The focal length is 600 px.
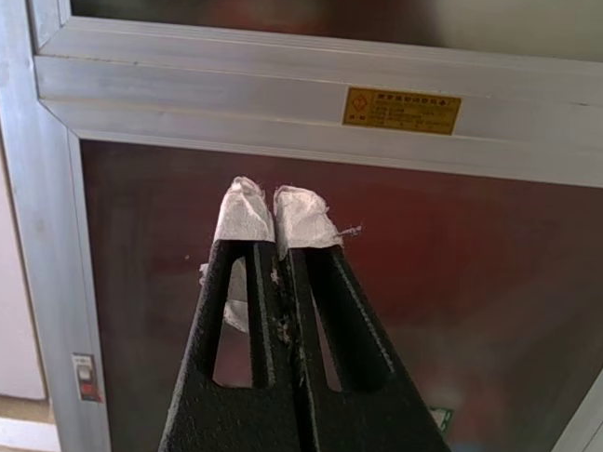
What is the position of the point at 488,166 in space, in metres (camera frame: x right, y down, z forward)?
(0.160, -0.052, 0.553)

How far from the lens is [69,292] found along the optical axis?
2.089ft

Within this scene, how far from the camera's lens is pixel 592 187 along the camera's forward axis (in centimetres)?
56.8

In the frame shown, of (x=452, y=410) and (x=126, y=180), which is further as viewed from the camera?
(x=452, y=410)

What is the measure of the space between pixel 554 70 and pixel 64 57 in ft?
1.335

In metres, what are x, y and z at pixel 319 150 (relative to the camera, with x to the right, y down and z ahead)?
(0.013, -0.068, 0.543)

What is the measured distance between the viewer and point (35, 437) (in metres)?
1.121

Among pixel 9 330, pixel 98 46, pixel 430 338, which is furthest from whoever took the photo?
pixel 9 330

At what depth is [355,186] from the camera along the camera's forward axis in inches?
22.27

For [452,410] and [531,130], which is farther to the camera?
[452,410]

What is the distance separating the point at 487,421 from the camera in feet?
2.490

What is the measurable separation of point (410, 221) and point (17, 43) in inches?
15.40

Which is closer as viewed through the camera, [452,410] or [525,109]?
[525,109]

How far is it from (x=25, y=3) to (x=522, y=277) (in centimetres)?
52.8

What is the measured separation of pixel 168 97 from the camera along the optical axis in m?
0.512

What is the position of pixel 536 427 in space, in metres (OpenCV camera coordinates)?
(0.280, 0.245, 0.764)

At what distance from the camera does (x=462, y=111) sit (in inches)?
20.65

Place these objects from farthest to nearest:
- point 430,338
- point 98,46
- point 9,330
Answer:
point 9,330 → point 430,338 → point 98,46

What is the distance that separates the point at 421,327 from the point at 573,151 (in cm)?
23.8

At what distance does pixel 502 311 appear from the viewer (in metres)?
0.653

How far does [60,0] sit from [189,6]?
0.107 meters

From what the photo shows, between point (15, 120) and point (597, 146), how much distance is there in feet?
1.681

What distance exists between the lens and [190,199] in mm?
571
